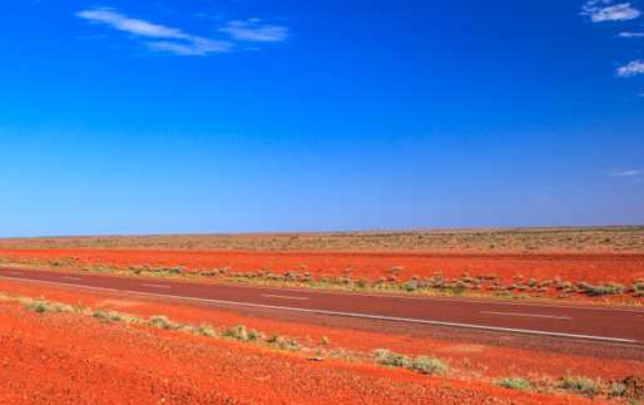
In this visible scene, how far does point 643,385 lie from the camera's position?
10810 mm

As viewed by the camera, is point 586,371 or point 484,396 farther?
point 586,371

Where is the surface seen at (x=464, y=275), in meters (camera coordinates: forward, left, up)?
(39.75, -9.14, -4.69)

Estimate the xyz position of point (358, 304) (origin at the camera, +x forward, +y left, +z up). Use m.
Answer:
(27.29, -1.63, -4.44)

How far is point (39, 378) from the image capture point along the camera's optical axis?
11823 millimetres

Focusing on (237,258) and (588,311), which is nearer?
(588,311)

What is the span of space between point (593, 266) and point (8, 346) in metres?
33.1

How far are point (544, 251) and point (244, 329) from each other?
45879mm

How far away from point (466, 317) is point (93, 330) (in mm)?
12304

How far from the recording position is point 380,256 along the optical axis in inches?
2176

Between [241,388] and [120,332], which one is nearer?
[241,388]

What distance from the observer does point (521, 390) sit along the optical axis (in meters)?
10.7

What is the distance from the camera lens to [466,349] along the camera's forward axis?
53.4 ft

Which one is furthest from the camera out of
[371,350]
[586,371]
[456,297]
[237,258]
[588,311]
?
[237,258]

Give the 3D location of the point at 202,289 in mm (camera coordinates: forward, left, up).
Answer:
(35750, 6616, -4870)

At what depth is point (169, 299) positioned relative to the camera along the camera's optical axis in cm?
3026

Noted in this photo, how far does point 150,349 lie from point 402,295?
18.5m

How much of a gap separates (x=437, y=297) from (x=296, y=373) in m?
19.2

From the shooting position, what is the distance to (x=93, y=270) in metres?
55.2

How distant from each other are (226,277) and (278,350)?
98.2 feet

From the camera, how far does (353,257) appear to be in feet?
181

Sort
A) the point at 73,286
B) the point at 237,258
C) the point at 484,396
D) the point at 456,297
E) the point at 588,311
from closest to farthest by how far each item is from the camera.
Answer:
the point at 484,396 → the point at 588,311 → the point at 456,297 → the point at 73,286 → the point at 237,258

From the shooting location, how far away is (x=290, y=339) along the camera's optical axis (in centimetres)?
1740
